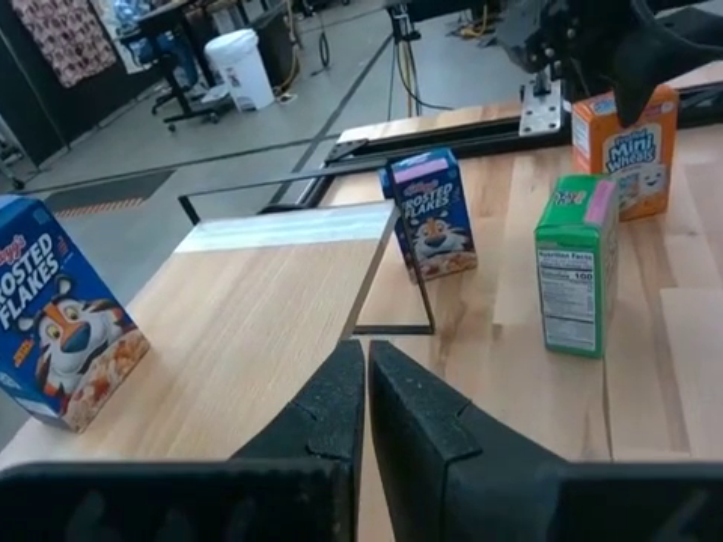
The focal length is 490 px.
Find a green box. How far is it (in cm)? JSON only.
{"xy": [576, 234], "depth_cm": 31.8}
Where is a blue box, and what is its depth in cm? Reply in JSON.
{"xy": [3, 285], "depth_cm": 24.8}
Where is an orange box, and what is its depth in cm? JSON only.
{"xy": [625, 152], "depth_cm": 44.2}
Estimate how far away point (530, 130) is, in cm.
64.9
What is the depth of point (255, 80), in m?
3.94
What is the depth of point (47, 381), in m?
0.27
